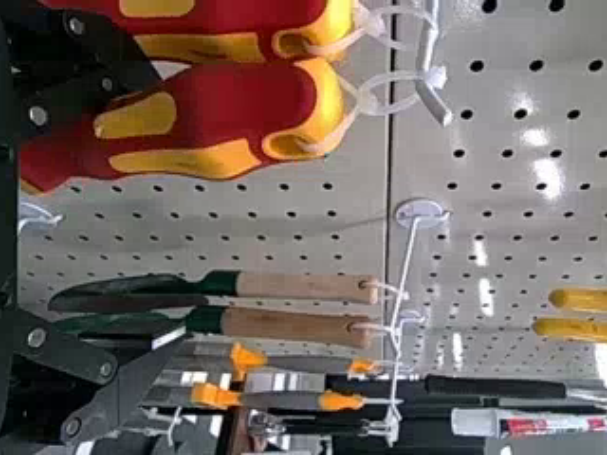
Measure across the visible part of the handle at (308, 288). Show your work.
Physical span ~ 8.6 cm
Opposite edges: (237, 287), (374, 290)
Span in pixels = sqrt((374 - 237)**2 + (290 - 287)**2) = 137 px
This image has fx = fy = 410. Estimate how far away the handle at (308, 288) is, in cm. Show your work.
Distance = focal length * physical span / span in pixels = 410 * 8.6 / 137 = 25.7 cm
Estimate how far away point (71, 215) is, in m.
0.30
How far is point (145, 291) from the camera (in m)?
0.26
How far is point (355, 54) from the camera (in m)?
0.20
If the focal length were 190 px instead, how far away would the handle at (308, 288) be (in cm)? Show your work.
Distance = focal length * physical span / span in pixels = 190 * 8.6 / 137 = 11.9 cm
